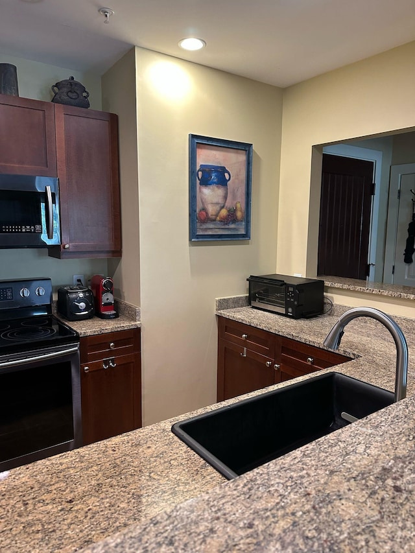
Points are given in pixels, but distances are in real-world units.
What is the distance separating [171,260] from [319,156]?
134 cm

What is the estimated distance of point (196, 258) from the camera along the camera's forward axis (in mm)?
2668

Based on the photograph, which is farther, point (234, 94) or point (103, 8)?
point (234, 94)

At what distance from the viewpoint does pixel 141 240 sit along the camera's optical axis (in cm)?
242

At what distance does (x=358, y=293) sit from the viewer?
2.57 m

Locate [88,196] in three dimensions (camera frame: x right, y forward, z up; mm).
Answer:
(-756, 2471, 511)

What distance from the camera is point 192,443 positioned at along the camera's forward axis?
3.34 feet

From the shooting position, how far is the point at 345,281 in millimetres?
2756

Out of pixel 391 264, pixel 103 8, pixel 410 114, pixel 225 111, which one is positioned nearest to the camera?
pixel 103 8

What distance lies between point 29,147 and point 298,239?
6.25 ft

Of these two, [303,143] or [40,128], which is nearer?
[40,128]

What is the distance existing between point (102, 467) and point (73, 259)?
2.08 metres

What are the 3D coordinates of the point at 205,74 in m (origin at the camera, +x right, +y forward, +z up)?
(-0.01, 2.55, 1.33)

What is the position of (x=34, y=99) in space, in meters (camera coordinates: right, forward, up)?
(-1.08, 2.44, 1.11)

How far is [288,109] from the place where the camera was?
2.94 metres

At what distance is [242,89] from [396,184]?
201 cm

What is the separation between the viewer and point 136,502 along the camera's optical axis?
0.79 metres

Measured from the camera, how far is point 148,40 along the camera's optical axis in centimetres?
219

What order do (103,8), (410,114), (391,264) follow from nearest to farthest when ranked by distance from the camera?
(103,8)
(410,114)
(391,264)

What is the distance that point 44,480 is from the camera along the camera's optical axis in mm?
861

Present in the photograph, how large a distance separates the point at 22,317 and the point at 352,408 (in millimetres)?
1980

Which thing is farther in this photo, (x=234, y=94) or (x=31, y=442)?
(x=234, y=94)

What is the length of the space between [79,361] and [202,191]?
4.36 ft
